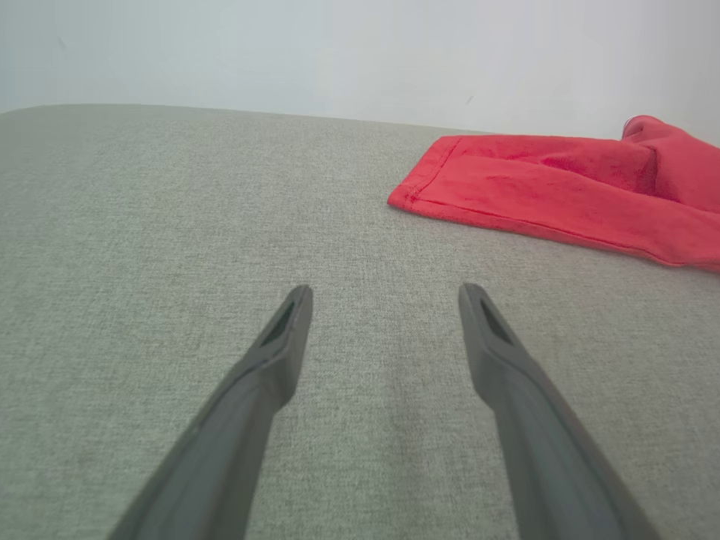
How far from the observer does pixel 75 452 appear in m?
0.137

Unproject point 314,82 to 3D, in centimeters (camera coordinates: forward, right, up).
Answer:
(55.9, -6.8, 28.3)

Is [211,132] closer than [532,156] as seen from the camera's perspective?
No

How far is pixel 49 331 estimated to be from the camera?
0.558ft

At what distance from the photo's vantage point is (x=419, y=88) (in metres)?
0.572

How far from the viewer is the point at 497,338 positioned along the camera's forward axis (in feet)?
0.280

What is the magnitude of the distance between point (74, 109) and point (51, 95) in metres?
0.275

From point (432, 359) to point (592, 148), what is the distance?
235mm

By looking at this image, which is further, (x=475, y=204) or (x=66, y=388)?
(x=475, y=204)

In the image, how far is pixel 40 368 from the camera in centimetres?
15.8

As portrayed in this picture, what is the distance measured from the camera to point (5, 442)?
0.137 metres

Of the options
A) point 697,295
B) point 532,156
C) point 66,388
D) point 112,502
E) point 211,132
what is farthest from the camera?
point 211,132

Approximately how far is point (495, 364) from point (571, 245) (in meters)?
0.208

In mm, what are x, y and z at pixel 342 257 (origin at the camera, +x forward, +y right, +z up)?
(219, -10, 7)

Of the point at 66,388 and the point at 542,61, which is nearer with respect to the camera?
the point at 66,388

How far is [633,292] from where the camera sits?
0.218 m

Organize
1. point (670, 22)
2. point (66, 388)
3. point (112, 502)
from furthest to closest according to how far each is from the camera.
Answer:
point (670, 22), point (66, 388), point (112, 502)

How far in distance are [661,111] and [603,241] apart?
1.916 feet

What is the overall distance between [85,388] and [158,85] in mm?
540

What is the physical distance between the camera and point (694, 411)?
16.7 centimetres

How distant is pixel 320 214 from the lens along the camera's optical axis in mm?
248

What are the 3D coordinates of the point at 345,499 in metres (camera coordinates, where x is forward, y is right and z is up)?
(0.134, -0.006, -0.088)

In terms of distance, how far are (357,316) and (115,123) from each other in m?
0.309
